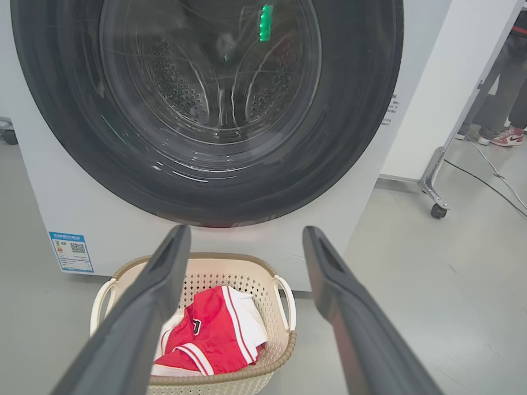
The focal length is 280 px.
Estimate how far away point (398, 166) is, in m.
1.109
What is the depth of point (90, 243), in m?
0.538
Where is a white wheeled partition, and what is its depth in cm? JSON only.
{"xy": [458, 83], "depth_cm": 92.7}
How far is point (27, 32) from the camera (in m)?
0.328
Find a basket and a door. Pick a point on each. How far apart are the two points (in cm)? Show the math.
Basket: at (281, 342), depth ≈ 41.7 cm
Door: at (206, 100), depth ≈ 43.9 cm
Offset in the image plane ≈ 38.5 cm
Depth offset = 43.9 − 41.7 = 2.2 cm
Straight-line distance = √(offset in the image plane² + depth offset²) = √(38.5² + 2.2²) = 38.6 cm
